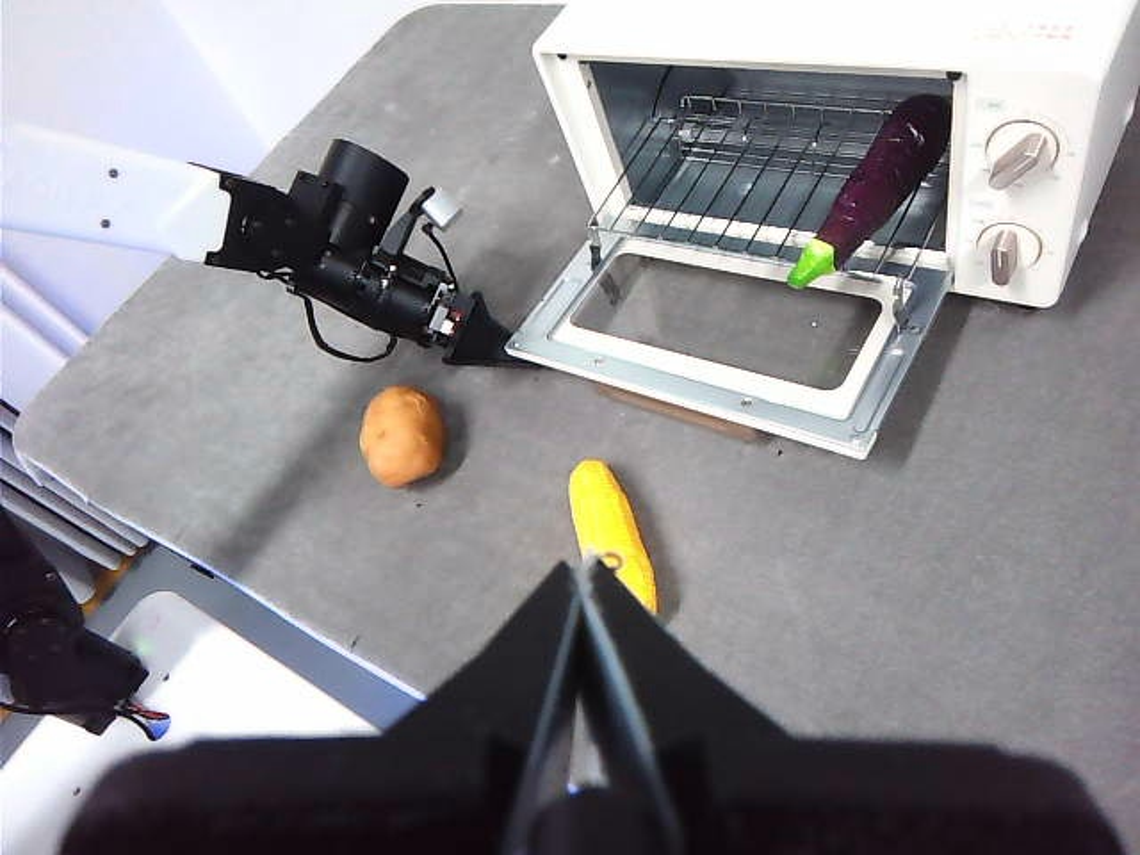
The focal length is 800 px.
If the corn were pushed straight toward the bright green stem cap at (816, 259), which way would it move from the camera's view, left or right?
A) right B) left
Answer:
A) right
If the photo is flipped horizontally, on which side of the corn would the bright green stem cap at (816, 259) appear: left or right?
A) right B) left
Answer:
B) left
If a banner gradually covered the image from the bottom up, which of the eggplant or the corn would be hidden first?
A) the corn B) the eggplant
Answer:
A) the corn
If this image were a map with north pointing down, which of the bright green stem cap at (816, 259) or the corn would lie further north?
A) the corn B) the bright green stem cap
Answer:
A) the corn
